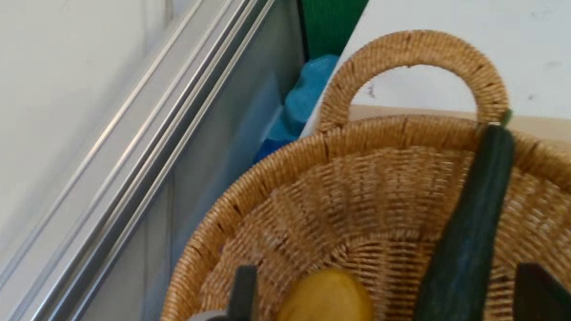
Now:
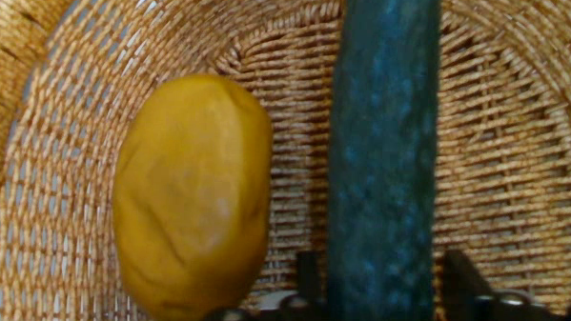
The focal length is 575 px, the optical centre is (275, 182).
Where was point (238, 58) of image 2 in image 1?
[346, 252]
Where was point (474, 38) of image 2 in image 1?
[507, 276]
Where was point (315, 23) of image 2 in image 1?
[402, 241]
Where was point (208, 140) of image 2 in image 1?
[341, 310]
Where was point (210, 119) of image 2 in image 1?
[343, 297]
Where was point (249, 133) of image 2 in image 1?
[365, 311]
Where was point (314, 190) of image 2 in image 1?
out of view
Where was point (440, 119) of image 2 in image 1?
out of view
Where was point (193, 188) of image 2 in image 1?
out of view
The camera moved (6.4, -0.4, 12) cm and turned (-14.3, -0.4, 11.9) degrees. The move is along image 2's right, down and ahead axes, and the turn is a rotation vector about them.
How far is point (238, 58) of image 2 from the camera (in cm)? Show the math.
Match in image 1: (346, 252)
Lens distortion: small
With the camera's turn undone = (346, 252) rotated by (14.3, 0.4, -11.9) degrees = (348, 92)
Shift in x = 348 - 238 = 110 px
Pixels from centre = 348 - 275 = 73 px
Depth = (focal length · move right - pixels from centre · move ahead) / shift = (575 · 6.4 - 73 · 12) / 110 = (3680 - 876) / 110 = 2804 / 110 = 25.5 cm
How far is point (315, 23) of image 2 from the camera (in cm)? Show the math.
Match in image 1: (402, 241)
Lens distortion: small
With the camera's turn undone = (402, 241) rotated by (14.3, 0.4, -11.9) degrees = (402, 69)
Shift in x = 402 - 315 = 87 px
Pixels from centre = 402 - 275 = 127 px
Depth = (focal length · move right - pixels from centre · move ahead) / shift = (575 · 6.4 - 127 · 12) / 87 = (3680 - 1524) / 87 = 2156 / 87 = 24.8 cm
